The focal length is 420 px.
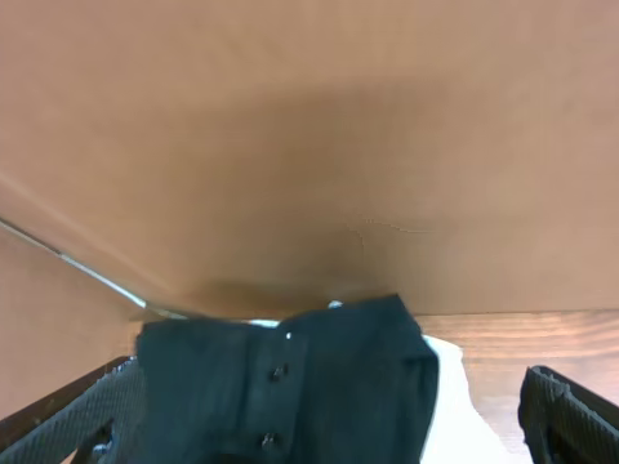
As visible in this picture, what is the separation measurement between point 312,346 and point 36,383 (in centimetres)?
27.9

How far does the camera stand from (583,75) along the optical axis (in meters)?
0.164

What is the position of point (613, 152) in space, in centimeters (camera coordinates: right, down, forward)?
(15.3, -4.0, 20.0)

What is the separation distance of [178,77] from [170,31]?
0.074 feet

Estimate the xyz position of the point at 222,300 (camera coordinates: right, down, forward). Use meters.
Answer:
(-0.091, 0.073, 0.447)

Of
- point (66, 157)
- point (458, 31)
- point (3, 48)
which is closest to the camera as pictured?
point (458, 31)

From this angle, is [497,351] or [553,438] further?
[497,351]

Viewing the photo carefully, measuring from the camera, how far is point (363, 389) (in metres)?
0.286

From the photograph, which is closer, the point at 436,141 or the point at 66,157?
the point at 436,141

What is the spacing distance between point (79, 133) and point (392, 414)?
0.254 m

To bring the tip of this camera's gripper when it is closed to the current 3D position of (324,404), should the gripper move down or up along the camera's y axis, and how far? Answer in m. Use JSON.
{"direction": "down", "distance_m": 0.082}

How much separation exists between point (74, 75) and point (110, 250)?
0.189m

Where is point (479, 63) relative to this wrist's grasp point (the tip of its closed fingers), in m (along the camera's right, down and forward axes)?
(0.063, -0.102, 0.070)

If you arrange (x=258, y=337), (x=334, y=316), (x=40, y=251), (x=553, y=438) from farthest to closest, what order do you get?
(x=40, y=251), (x=334, y=316), (x=258, y=337), (x=553, y=438)

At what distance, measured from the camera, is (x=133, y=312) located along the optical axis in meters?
0.538

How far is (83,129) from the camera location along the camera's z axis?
222mm

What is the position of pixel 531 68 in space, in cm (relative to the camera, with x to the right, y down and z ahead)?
(9.1, -6.6, 16.4)

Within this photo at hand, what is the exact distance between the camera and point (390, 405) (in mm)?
283

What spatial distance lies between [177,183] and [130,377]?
0.178 m

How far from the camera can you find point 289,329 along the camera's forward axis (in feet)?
1.078

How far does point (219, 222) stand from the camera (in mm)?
292

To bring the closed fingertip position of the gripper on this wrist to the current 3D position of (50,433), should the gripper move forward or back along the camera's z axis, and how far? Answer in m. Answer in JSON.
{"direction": "back", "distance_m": 0.027}

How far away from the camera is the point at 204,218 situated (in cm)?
29.0

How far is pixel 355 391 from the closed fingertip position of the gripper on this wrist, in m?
0.207

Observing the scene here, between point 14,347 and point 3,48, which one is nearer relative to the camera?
point 3,48

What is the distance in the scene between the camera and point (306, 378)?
11.55 inches

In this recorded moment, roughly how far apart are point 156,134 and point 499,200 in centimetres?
19.6
